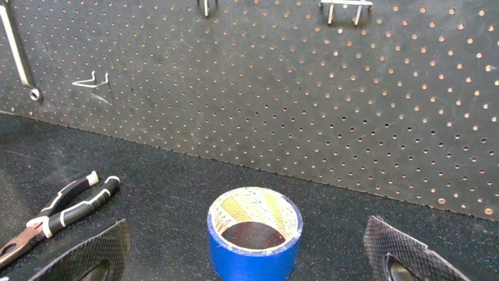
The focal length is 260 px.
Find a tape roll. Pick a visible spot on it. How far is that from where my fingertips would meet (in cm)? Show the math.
Where the fingertips would meet: pixel (248, 221), depth ≈ 9.9 cm
Tape roll: pixel (246, 205), depth ≈ 29.1 cm
Forward = object depth − fingertip depth = 29.1 − 9.9 = 19.2 cm
Right of the fingertips ≈ -0.2 cm
Down from the fingertips ≈ 4.1 cm
Distance = √(forward² + right² + down²) = √(19.2² + (-0.2)² + 4.1²) = 19.6 cm
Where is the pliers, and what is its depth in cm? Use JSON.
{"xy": [54, 218], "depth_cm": 28.1}
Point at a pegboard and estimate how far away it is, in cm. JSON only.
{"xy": [344, 104], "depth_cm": 32.3}
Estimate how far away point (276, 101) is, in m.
0.35
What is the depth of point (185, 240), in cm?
28.2
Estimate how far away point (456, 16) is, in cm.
25.6
